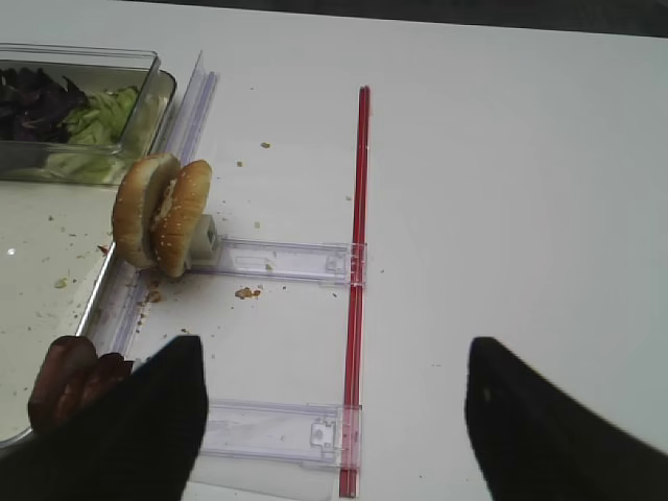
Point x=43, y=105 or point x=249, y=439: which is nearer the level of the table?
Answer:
Point x=249, y=439.
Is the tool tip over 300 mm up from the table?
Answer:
Nope.
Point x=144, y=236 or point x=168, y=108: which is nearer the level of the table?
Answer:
Point x=168, y=108.
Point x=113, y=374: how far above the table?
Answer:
52 mm.
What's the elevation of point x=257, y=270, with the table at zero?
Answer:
0 mm.
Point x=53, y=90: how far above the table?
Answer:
22 mm.
